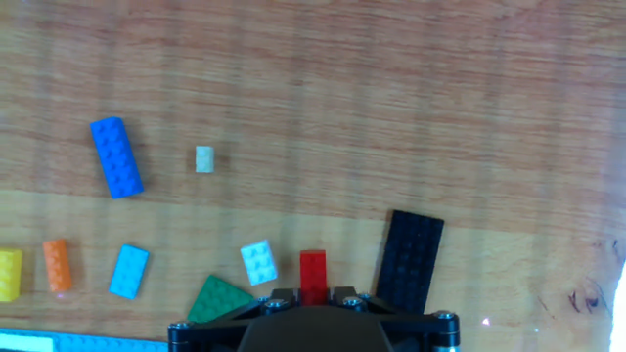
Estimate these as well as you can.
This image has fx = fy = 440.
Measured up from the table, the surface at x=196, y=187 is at 0.0 inches.
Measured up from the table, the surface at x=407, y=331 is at 6.1 inches.
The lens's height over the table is 11.0 inches.
